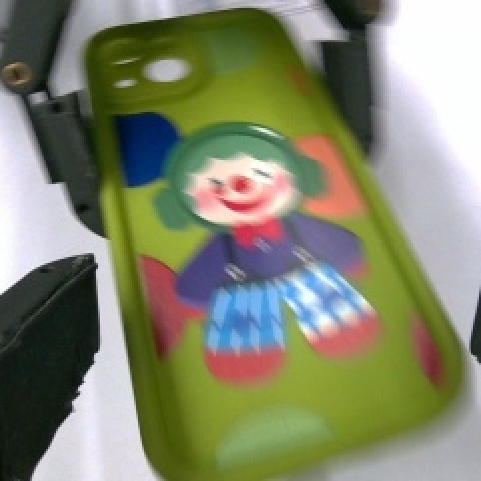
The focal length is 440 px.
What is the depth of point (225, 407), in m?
0.086
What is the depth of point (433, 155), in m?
0.217
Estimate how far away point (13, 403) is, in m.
0.061
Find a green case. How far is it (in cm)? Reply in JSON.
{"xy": [293, 347], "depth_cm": 9.2}
